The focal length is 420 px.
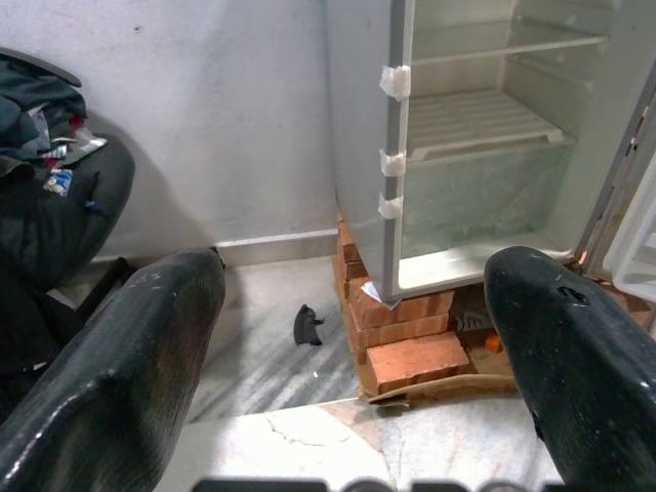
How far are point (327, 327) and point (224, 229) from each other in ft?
1.302

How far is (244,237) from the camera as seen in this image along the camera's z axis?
1.182 metres

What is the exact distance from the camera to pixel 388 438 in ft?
2.667

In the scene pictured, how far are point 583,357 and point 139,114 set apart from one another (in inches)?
41.52

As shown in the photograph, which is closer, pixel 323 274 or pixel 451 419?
pixel 451 419

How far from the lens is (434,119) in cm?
82.4

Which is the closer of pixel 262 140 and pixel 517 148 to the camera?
pixel 517 148

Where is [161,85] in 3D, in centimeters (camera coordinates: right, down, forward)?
(-37.6, -35.5, 92.3)

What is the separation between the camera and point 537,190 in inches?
33.27

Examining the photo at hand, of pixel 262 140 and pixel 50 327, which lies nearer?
pixel 50 327

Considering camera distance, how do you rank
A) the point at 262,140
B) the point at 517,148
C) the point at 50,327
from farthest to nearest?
the point at 262,140, the point at 517,148, the point at 50,327

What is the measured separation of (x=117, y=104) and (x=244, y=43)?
31.7 cm

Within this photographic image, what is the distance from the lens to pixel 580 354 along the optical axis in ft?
0.216

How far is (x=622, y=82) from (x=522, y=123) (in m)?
0.167

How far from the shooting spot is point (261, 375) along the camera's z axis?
0.940 m

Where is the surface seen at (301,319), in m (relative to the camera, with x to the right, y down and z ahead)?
(-0.073, 0.185, 1.052)

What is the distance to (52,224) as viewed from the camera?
59.9 cm

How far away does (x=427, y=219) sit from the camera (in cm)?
82.3

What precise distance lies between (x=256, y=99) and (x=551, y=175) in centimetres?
65.6

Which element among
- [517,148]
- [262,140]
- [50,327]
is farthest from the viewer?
[262,140]

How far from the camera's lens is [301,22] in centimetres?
88.8

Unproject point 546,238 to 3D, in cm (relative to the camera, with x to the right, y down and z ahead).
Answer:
(46.0, -1.6, 88.9)

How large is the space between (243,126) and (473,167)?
54.1 centimetres
